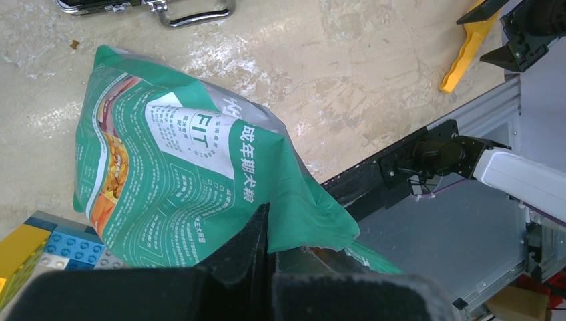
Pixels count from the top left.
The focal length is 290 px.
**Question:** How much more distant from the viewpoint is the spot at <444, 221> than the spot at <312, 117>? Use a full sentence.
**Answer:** With the spot at <312, 117> set to zero depth, the spot at <444, 221> sits at 7.2 in.

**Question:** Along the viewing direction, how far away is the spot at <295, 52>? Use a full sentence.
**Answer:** From the viewpoint of this photo, the spot at <295, 52> is 18.0 in away.

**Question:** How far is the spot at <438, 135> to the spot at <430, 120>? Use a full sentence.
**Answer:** distance from the spot at <438, 135> to the spot at <430, 120> is roughly 1.4 in

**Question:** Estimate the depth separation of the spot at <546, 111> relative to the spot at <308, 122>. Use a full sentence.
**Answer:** From the viewpoint, the spot at <546, 111> is farther than the spot at <308, 122> by approximately 5.0 in.

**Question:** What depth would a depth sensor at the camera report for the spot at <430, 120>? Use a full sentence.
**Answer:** From where the picture was taken, the spot at <430, 120> is about 23.2 in away.

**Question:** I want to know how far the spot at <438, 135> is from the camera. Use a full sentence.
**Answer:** The distance between the lens and the spot at <438, 135> is 23.3 in.

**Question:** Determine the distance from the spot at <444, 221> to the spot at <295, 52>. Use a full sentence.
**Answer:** The 3D distance between the spot at <444, 221> and the spot at <295, 52> comes to 20.7 in.

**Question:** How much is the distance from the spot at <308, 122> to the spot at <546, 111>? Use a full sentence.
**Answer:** Going straight from the spot at <308, 122> to the spot at <546, 111> covers 21.5 in.

